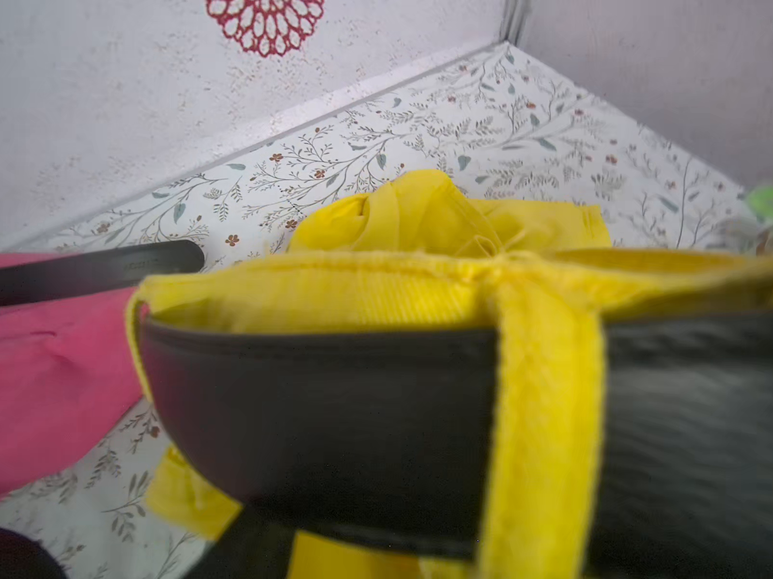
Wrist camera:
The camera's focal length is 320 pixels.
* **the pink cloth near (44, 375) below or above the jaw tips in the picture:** Above
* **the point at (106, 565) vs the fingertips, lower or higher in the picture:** Lower
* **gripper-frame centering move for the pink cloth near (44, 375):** Left 0.282 metres, down 0.090 metres
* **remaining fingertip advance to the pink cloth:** 0.141 metres
